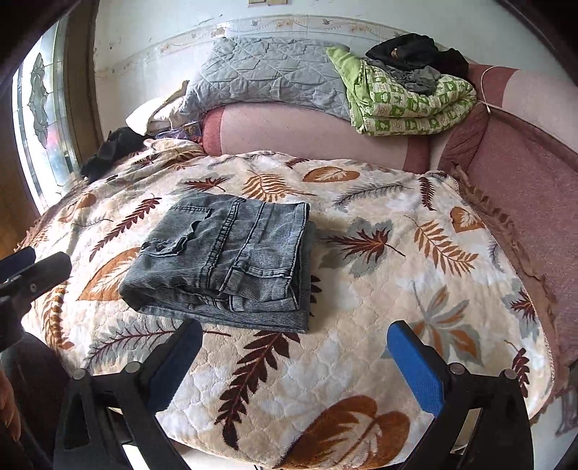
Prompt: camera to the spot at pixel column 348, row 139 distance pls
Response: 24.2 inches

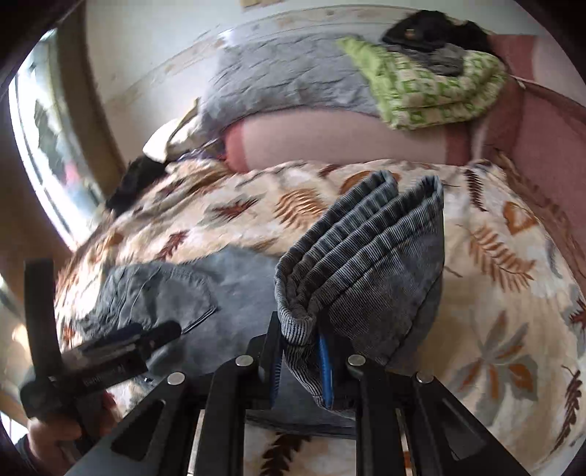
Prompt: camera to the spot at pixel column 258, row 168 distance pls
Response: 26.8 inches

